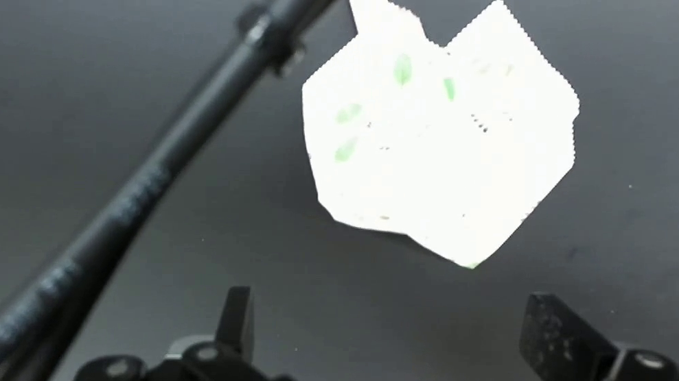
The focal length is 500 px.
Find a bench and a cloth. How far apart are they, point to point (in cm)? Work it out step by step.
Bench: at (26, 130), depth ≈ 36.2 cm
Cloth: at (438, 151), depth ≈ 32.2 cm
Difference in the image plane ≈ 28.5 cm
Depth difference = 36.2 - 32.2 = 4.0 cm
Total distance = sqrt(difference in the image plane^2 + depth difference^2) = sqrt(28.5^2 + 4.0^2) = 28.8 cm
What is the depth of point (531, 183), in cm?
32.2
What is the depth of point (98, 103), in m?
0.346
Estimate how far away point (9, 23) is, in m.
0.334
